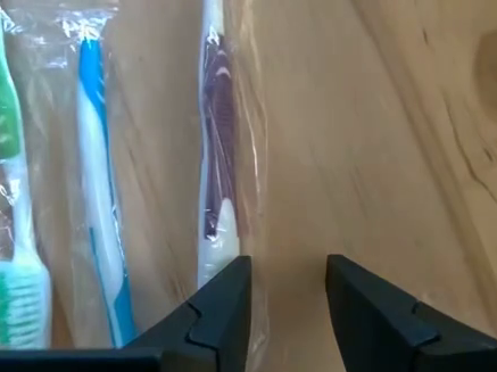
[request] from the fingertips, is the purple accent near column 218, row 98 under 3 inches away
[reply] Yes
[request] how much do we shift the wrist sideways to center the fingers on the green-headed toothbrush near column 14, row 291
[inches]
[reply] Left 3.4 inches
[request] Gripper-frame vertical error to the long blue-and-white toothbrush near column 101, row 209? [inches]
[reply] Up 0.5 inches
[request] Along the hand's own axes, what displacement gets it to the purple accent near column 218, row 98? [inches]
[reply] Left 0.9 inches, up 1.8 inches, forward 0.9 inches
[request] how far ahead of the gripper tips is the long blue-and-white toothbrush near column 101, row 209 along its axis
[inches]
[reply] About 0.5 inches
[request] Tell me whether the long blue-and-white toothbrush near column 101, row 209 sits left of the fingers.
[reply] Yes
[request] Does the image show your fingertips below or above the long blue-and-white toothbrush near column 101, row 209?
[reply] Below
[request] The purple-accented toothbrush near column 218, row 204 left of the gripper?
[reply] Yes
